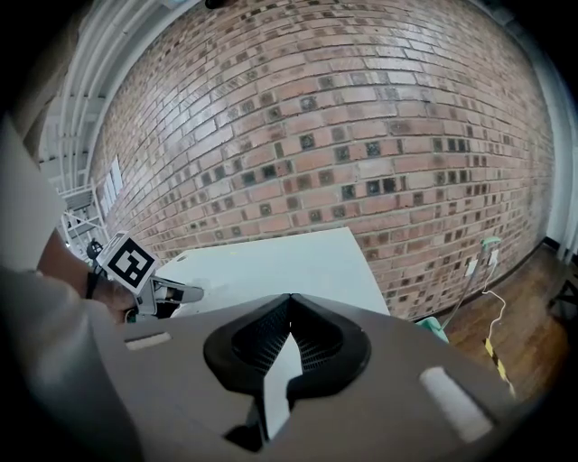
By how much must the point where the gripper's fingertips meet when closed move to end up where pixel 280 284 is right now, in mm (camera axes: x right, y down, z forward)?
(-14, 66, 157)

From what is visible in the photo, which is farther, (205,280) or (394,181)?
(394,181)

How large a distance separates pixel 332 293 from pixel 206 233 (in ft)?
1.955

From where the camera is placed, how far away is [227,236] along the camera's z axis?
555 millimetres

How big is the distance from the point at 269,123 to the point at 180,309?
1.883ft

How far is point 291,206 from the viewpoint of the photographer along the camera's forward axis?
45.7cm

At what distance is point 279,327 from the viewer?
8.8 cm

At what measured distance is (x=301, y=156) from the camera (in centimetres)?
39.4

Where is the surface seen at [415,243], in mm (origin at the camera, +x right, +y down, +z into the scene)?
(481, 64, 411)

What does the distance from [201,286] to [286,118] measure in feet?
1.801

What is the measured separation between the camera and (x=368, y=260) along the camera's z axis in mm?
473

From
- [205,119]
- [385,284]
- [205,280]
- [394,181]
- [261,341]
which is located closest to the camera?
[261,341]

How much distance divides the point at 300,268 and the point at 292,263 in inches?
1.33

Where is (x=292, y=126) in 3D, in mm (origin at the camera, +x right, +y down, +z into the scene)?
(4, -310, 365)

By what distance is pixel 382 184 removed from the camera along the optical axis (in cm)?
37.3

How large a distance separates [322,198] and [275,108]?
0.333 m

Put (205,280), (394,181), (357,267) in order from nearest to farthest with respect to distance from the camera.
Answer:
(357,267)
(205,280)
(394,181)

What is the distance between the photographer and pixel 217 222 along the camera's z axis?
539mm

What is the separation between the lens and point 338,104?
1.031 feet

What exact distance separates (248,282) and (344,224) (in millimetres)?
347

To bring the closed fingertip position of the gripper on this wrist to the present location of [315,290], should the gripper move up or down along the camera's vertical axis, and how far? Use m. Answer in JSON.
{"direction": "down", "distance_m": 0.059}

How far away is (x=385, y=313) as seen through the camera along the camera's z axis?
145 mm

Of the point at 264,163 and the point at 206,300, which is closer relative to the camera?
the point at 206,300

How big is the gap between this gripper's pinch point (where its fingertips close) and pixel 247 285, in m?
0.212

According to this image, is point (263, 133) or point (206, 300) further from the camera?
point (263, 133)

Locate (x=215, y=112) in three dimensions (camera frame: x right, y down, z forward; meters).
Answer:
(-0.280, -0.426, 0.376)

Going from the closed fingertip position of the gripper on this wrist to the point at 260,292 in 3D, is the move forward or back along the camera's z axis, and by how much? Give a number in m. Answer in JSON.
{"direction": "forward", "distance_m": 0.146}
